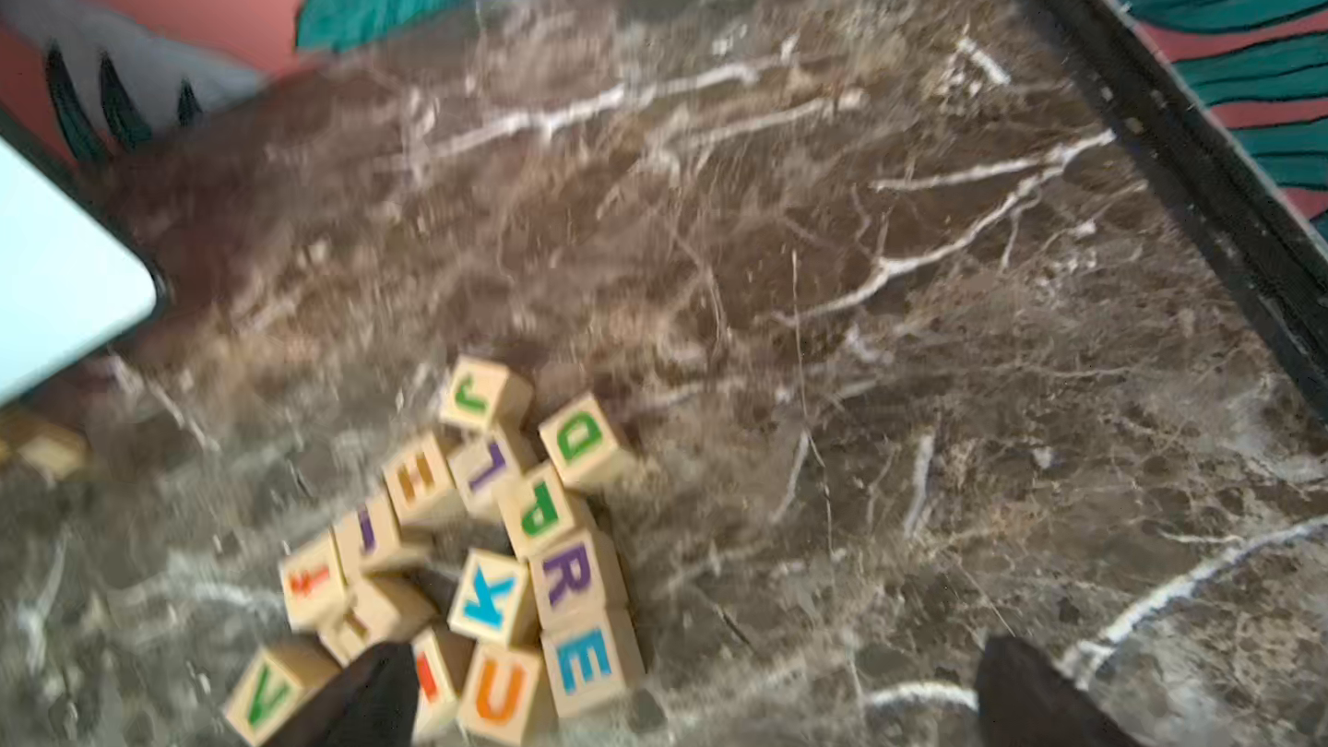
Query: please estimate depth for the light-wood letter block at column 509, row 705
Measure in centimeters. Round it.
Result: approximately 25 cm
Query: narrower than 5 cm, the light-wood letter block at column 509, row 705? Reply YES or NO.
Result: YES
